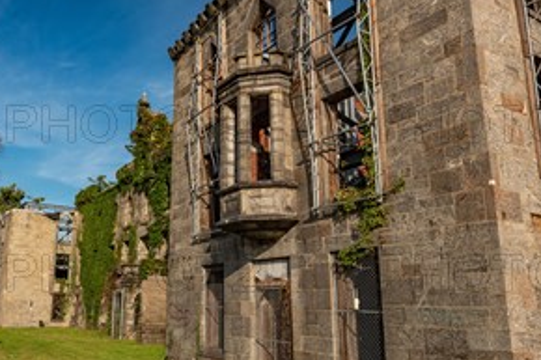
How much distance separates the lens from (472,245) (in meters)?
8.36

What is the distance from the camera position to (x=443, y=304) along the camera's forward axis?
28.2 ft

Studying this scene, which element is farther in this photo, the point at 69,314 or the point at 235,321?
the point at 69,314

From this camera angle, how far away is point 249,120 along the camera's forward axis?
12030 mm

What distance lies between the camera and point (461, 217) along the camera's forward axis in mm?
8588

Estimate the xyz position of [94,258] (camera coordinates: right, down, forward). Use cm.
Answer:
(-1147, 510, 3100)

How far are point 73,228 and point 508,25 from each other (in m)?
33.8

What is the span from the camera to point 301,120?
39.5ft

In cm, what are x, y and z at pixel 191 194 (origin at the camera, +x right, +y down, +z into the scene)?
(-255, 48, 1550)

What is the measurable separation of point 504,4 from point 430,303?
551 centimetres

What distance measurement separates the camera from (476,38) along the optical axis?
891cm

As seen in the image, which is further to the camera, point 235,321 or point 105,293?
point 105,293

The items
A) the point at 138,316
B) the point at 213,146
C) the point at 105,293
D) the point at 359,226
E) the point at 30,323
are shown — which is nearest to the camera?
the point at 359,226

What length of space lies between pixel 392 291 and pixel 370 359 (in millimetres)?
1596

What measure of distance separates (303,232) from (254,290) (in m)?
2.23

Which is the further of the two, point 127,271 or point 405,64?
point 127,271

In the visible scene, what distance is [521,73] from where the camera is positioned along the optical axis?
31.6ft

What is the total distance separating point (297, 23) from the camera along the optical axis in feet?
41.8

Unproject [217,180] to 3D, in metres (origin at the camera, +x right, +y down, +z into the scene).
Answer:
(-1.65, 0.01, 14.79)

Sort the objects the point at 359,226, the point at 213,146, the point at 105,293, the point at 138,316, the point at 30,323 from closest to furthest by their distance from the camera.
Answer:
the point at 359,226 → the point at 213,146 → the point at 138,316 → the point at 105,293 → the point at 30,323

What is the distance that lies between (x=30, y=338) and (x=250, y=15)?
18907 mm

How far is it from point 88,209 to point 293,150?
24.0 meters

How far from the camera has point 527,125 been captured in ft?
30.6
